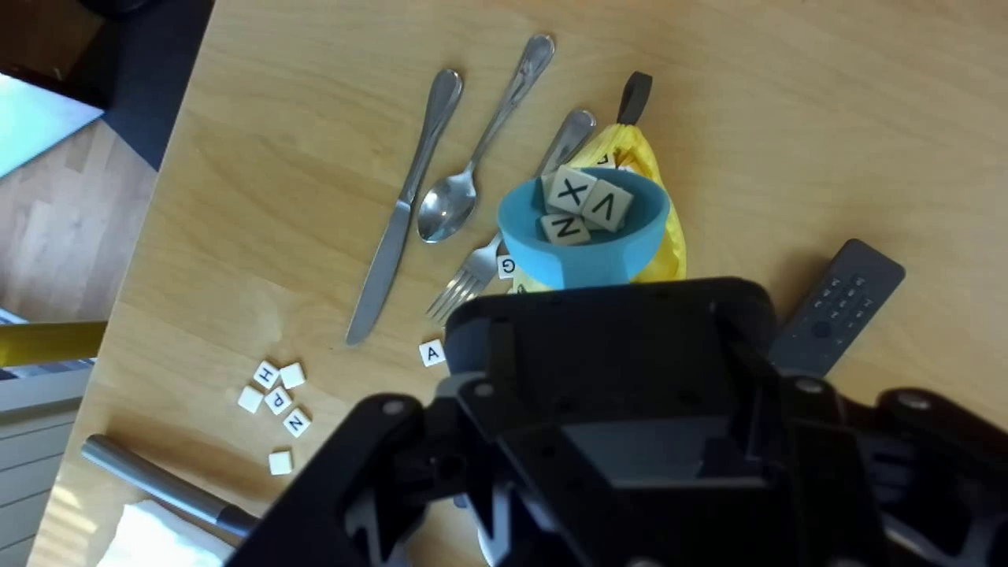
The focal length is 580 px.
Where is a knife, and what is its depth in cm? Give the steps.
Position in the image: (446, 87)
Opposite edges: (359, 343), (453, 70)
Span in the image = √((453 - 359)² + (343 - 70)²) = 289 px
True span ≈ 24.5 cm
Distance = focal length × true span / span in the image = 580 × 24.5 / 289 = 49.2 cm
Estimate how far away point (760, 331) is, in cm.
16.1
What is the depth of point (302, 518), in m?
0.087
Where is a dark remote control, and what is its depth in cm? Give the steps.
Position in the image: (862, 278)
Opposite edges: (808, 294), (858, 332)
Span in the image = √((858 - 808)² + (332 - 294)²) = 63 px
True span ≈ 4.4 cm
Distance = focal length × true span / span in the image = 580 × 4.4 / 63 = 40.5 cm
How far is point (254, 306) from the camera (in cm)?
52.1
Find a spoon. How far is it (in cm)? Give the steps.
Position in the image: (450, 199)
Opposite edges: (423, 240), (554, 45)
Span in the image = √((554 - 423)² + (240 - 45)²) = 235 px
True span ≈ 19.3 cm
Distance = focal length × true span / span in the image = 580 × 19.3 / 235 = 47.6 cm
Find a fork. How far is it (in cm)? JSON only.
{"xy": [470, 280], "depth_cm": 48.6}
